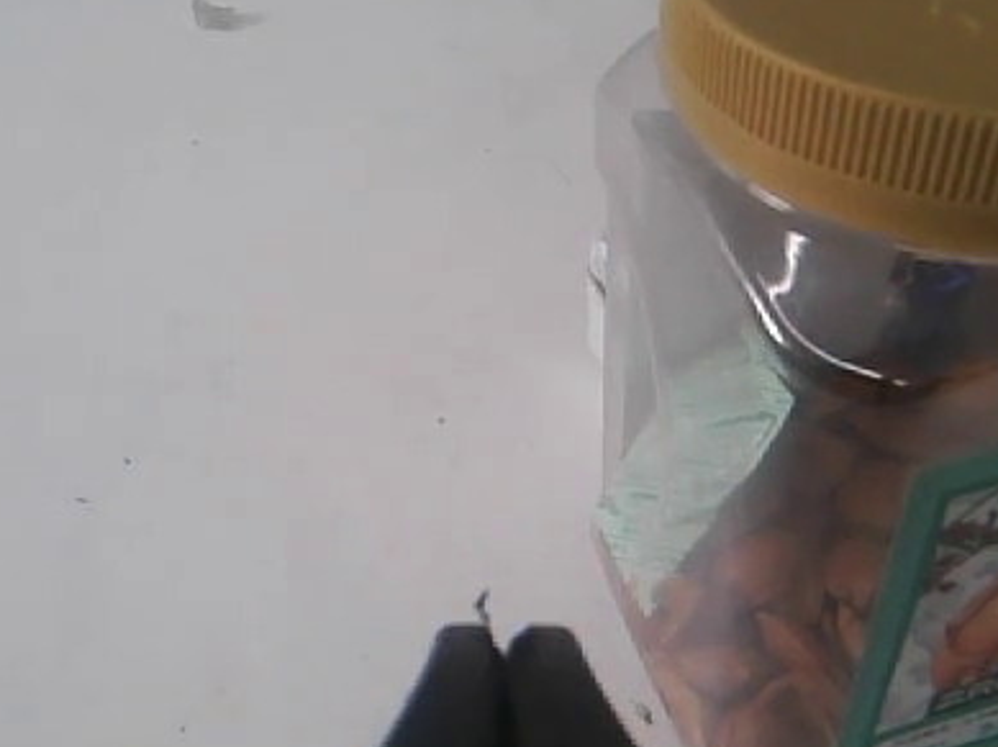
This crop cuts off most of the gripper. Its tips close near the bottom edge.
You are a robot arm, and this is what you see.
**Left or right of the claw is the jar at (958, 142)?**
Right, that's it.

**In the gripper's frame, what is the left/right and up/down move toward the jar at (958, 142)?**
It's 4.9cm right and 4.7cm up.

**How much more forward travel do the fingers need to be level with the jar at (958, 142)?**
3.7cm more.

